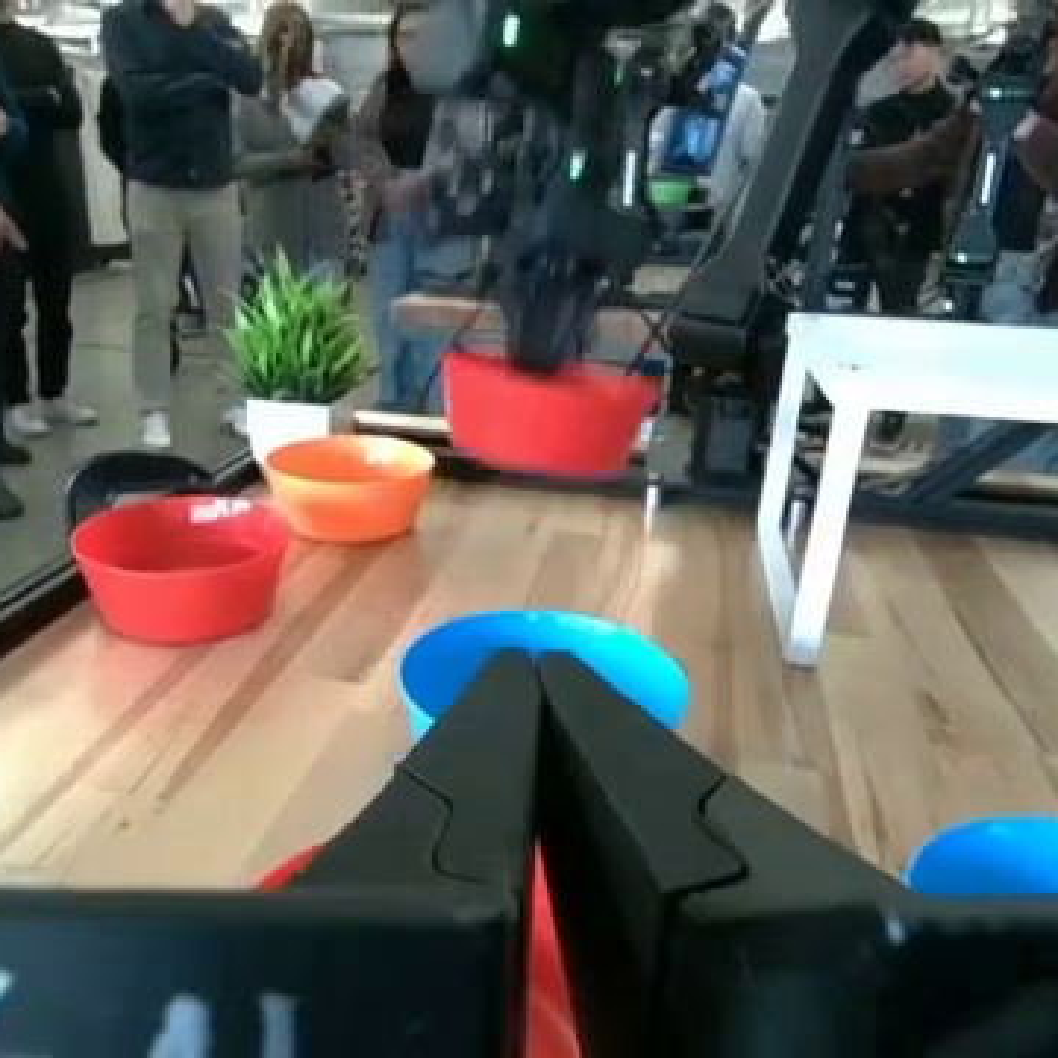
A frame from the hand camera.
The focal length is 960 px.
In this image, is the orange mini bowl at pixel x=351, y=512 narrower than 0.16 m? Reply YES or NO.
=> YES
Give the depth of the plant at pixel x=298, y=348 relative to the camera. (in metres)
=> 0.731 m
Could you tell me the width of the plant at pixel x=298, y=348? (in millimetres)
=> 98 mm
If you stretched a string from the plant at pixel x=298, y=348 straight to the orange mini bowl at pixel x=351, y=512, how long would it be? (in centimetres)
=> 16.2 cm
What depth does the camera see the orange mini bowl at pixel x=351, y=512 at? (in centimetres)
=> 64.7 cm
